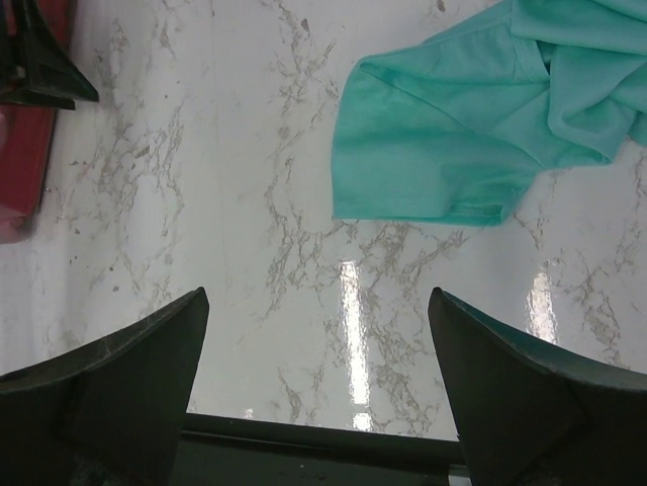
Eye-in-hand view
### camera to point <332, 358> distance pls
Point <332, 358> sits about 359 millimeters away.

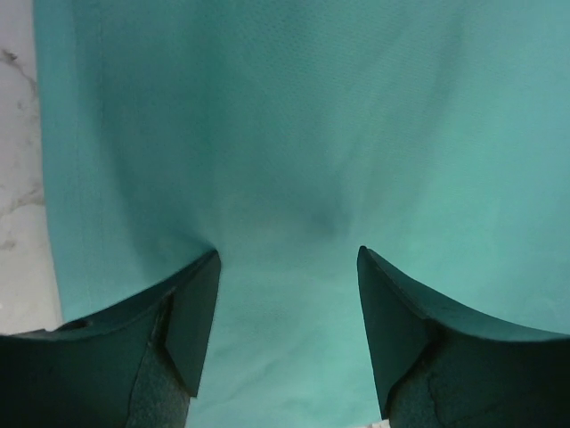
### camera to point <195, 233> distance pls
Point <195, 233> sits about 141 millimeters away.

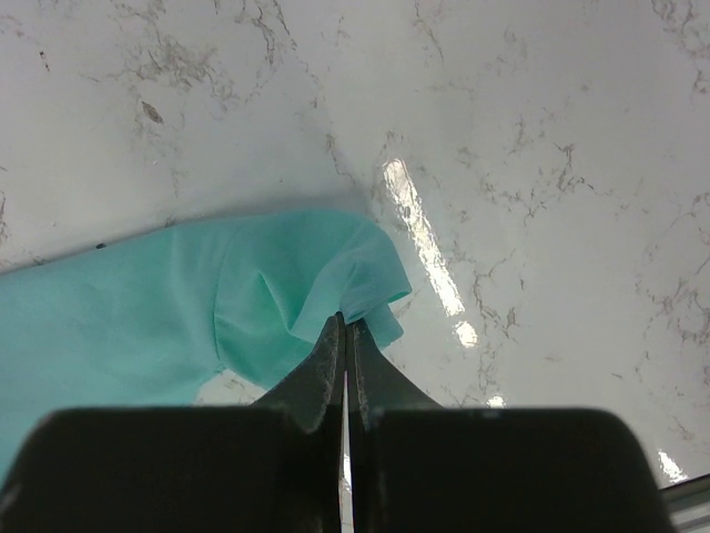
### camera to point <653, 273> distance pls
Point <653, 273> sits about 249 millimeters away.

